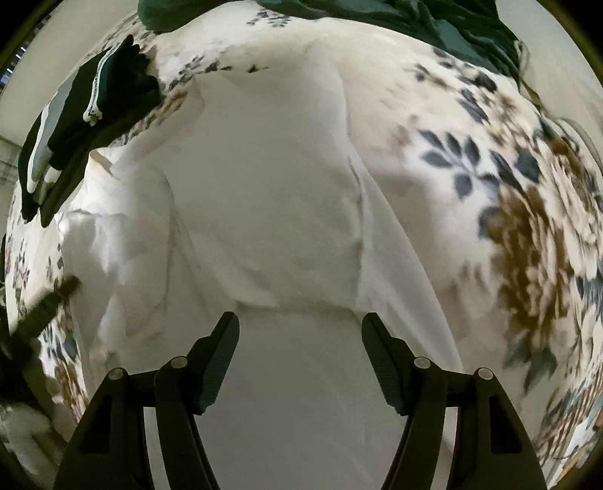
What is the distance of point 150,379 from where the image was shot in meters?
0.062

